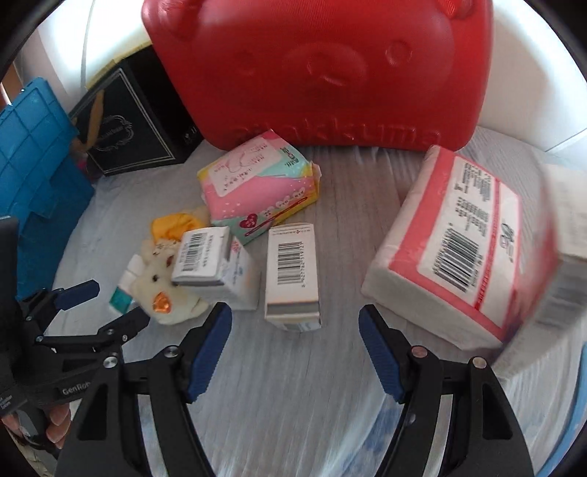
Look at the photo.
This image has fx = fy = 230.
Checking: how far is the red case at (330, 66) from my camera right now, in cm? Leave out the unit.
11.2

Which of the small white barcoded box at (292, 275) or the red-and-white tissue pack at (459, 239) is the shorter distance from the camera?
red-and-white tissue pack

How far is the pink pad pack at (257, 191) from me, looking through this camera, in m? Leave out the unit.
0.146

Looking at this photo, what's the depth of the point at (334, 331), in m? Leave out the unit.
0.131

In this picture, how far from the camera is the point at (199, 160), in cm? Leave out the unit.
25.7

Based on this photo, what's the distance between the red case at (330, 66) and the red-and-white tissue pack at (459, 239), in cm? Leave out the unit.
13.1

